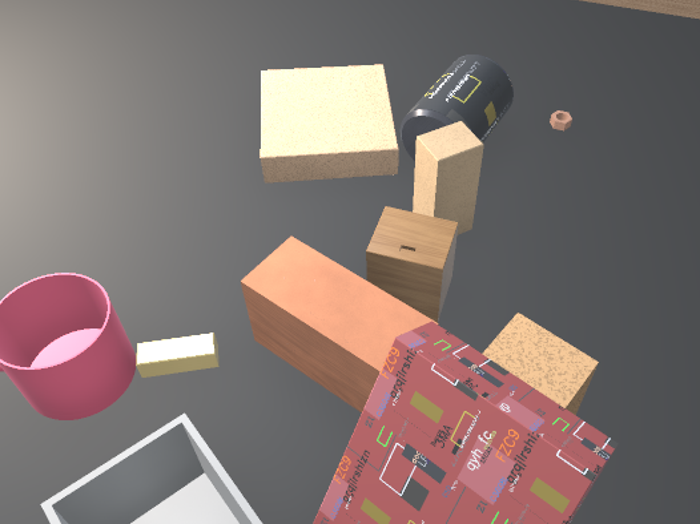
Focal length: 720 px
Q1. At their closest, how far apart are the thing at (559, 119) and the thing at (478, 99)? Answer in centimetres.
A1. 5.0

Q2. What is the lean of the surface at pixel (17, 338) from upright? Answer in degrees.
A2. 0

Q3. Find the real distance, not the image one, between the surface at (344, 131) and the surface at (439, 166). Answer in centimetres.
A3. 15.6

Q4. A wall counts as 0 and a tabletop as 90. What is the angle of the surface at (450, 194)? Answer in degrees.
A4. 0

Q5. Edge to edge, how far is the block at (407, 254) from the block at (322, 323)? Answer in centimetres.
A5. 2.6

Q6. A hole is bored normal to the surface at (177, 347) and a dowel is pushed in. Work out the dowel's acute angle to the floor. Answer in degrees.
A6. 90

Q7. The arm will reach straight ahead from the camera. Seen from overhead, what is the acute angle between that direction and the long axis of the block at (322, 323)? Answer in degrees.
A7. 49

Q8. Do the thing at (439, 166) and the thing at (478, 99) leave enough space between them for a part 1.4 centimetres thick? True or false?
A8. true

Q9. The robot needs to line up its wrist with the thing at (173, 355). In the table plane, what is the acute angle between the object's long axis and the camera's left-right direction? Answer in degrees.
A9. 8

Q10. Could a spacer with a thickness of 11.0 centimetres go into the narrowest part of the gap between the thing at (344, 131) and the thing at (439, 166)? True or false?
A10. false

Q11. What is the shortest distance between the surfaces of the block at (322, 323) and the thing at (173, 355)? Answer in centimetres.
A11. 2.8

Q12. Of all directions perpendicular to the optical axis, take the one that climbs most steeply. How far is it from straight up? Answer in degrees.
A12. 50

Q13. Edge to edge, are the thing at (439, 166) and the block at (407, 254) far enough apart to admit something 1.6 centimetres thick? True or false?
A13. true

